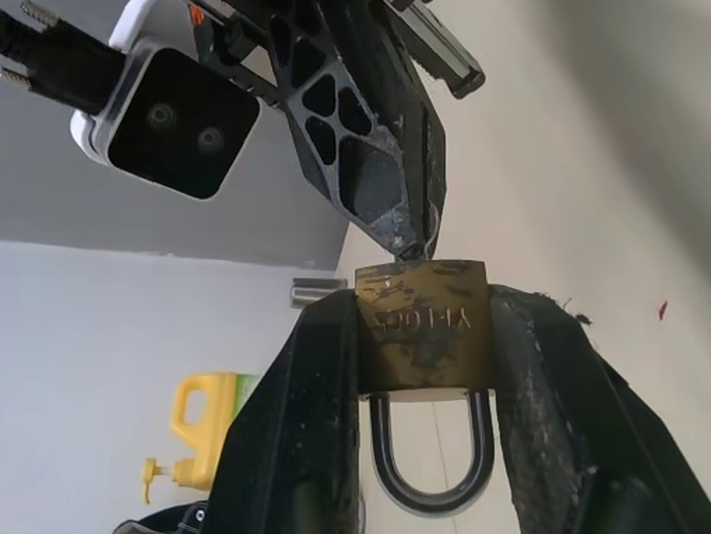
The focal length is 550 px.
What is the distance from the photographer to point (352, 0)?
0.377 ft

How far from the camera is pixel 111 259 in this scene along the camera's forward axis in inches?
35.42

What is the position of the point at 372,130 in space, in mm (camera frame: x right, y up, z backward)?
(3, 27, -107)

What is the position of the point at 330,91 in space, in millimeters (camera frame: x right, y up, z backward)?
(-5, 37, -115)

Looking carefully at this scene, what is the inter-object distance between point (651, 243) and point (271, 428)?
14.9 cm

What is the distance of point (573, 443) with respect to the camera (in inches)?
2.37

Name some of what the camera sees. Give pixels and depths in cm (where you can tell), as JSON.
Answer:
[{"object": "thin silvery shackle", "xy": [430, 457]}, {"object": "small brass padlock", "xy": [421, 323], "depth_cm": 9.1}]

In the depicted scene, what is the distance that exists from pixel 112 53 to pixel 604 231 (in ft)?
0.557

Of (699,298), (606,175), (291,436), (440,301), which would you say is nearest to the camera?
(291,436)

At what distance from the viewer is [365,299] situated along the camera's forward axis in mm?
95

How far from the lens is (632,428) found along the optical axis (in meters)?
0.061

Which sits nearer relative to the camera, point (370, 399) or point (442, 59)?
point (370, 399)

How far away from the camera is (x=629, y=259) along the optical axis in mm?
181

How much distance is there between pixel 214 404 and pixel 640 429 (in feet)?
2.181

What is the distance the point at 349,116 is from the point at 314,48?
2.0cm

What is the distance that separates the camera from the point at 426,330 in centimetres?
9.0

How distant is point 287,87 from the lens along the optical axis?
0.124 m

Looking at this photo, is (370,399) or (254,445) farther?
(370,399)
